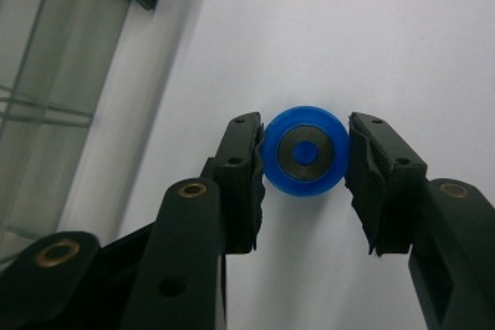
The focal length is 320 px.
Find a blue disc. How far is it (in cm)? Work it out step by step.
Position in the image: (304, 151)
Endpoints: (304, 106), (304, 195)
Apparent size = 195 - 106 = 89 px
True size ~ 2.8 cm
Depth = focal length * true size / apparent size = 320 * 2.8 / 89 = 10.1 cm
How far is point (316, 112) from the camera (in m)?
0.096
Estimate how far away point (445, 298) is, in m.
0.065
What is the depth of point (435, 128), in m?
0.125
